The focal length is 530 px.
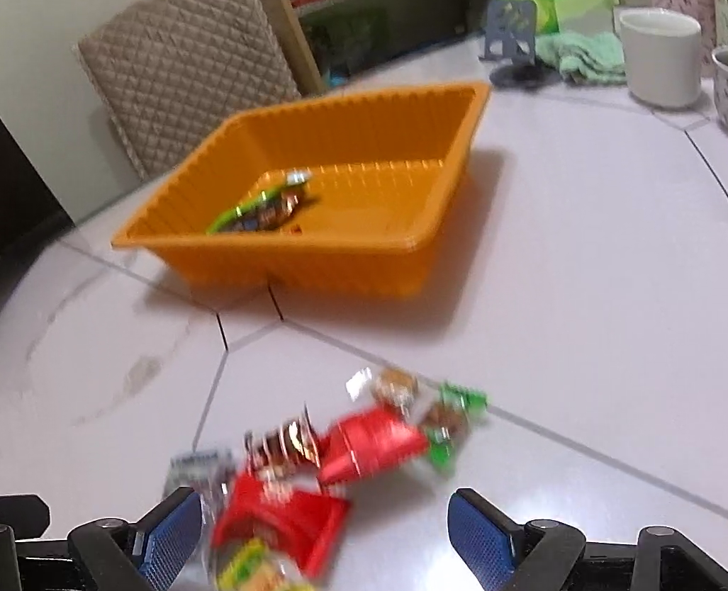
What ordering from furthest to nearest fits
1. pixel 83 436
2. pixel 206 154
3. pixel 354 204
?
pixel 206 154 > pixel 354 204 > pixel 83 436

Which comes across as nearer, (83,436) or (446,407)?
(446,407)

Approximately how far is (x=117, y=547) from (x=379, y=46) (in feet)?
5.054

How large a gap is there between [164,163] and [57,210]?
6.671ft

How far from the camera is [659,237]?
32.6 centimetres

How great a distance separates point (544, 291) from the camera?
12.67 inches

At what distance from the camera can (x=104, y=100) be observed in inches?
41.50

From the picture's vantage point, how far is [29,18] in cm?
103.9

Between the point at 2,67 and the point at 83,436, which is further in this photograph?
the point at 2,67

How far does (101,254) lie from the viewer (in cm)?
54.6

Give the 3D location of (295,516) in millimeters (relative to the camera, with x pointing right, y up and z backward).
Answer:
(-31, -103, -232)

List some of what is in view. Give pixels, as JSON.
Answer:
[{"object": "tray", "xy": [440, 235]}]

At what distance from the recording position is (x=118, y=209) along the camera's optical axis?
62.4 cm

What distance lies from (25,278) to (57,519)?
41.3cm

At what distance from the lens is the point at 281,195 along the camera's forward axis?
0.446m

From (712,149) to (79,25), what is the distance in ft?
4.557

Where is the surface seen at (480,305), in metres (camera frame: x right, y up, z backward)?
(0.073, -0.005, -0.328)

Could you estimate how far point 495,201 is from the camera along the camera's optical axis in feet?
1.314
